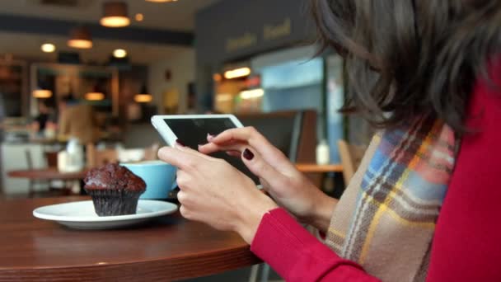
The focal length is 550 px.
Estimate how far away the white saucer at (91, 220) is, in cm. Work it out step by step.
Edges: (32, 214), (176, 211)
Physical size ≈ 27.6 cm
Size in pixels = √((176 - 32)² + (214 - 211)²) = 144 px
Depth = focal length × physical size / size in pixels = 550 × 27.6 / 144 = 105.4 cm
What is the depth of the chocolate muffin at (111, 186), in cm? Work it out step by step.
Edges: (83, 186), (146, 186)
Physical size ≈ 12.0 cm
Size in pixels = 146 - 83 = 63 px
Depth = focal length × physical size / size in pixels = 550 × 12.0 / 63 = 104.8 cm
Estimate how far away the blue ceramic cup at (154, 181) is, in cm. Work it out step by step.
Edges: (121, 165), (173, 166)
Physical size ≈ 11.9 cm
Size in pixels = √((173 - 121)² + (166 - 165)²) = 52 px
Depth = focal length × physical size / size in pixels = 550 × 11.9 / 52 = 125.9 cm
